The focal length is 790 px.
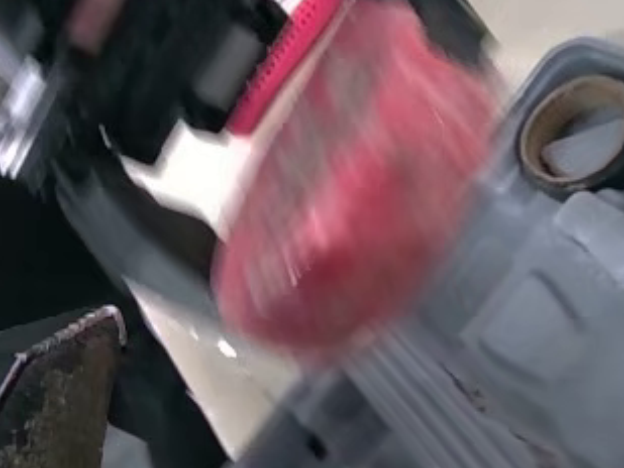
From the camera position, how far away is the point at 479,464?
21.9 centimetres

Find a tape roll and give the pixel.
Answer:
[582,136]

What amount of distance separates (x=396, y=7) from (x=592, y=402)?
0.13 m

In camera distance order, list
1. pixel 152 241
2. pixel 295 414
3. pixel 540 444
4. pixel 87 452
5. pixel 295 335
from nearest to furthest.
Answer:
1. pixel 87 452
2. pixel 295 335
3. pixel 152 241
4. pixel 540 444
5. pixel 295 414

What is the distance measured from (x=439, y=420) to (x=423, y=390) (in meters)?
0.01

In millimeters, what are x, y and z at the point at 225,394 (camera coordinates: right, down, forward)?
(-39, 72, 353)

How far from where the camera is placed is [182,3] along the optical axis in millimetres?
178

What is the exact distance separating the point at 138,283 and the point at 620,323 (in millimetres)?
133

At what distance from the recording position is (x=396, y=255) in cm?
12.2

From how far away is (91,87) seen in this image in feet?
0.58

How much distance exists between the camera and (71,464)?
81 mm

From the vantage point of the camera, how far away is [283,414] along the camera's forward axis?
273 millimetres

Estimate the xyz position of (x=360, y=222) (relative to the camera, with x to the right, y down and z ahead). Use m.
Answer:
(0.007, -0.002, 0.120)

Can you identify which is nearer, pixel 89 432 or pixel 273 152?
pixel 89 432

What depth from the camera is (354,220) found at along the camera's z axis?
0.12 meters

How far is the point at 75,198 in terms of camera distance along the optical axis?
0.18 meters

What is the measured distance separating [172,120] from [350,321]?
0.08m

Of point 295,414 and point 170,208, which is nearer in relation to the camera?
point 170,208
